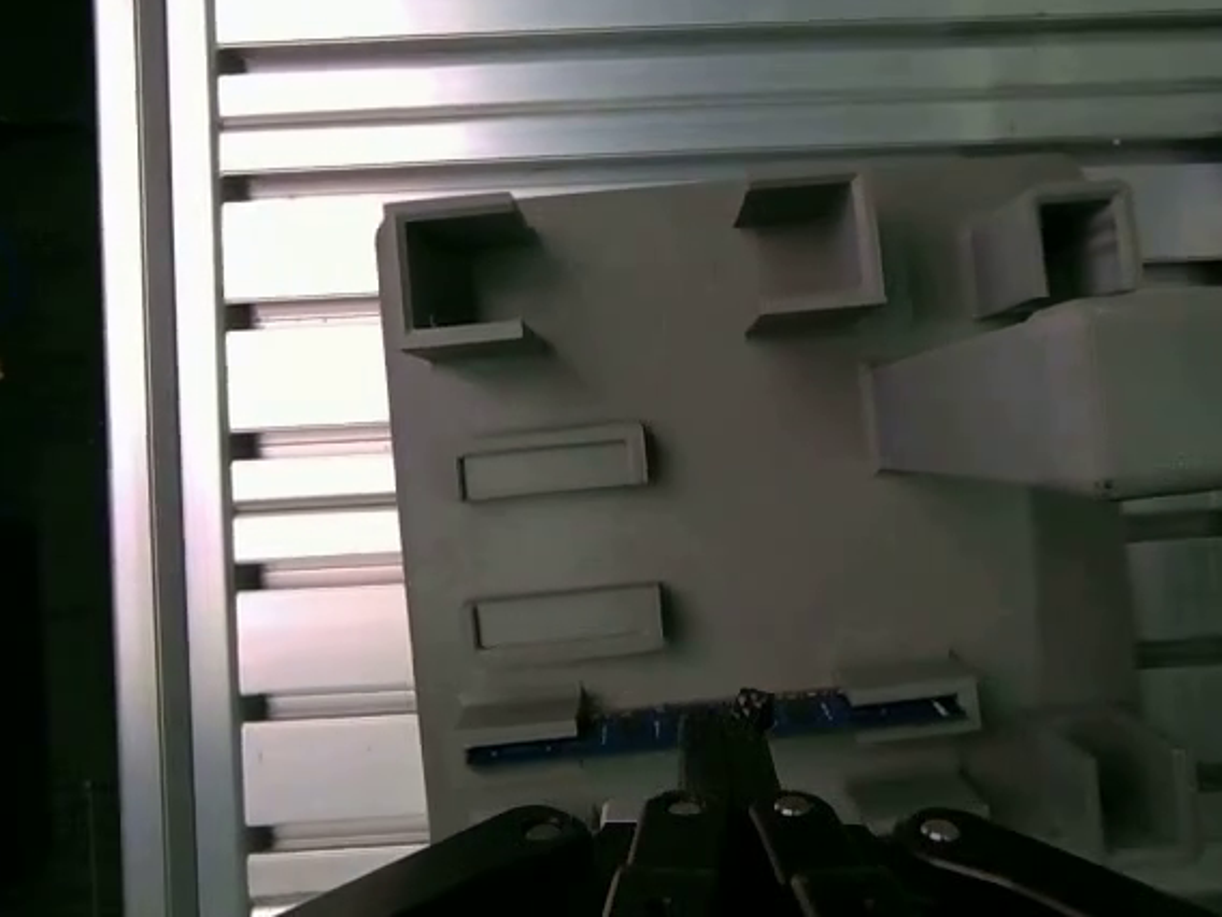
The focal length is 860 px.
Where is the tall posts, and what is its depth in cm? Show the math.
Position in the image: (1059, 401)
Opposite edges: (1056, 303), (1072, 490)
Size in the image = sqrt((1072 - 1056)**2 + (490 - 303)**2) = 188 px
Real size ~ 2.7 cm
Depth = focal length * real size / size in the image = 860 * 2.7 / 188 = 12.4 cm
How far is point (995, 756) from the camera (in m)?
0.257
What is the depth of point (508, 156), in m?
0.264
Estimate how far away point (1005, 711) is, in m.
0.256
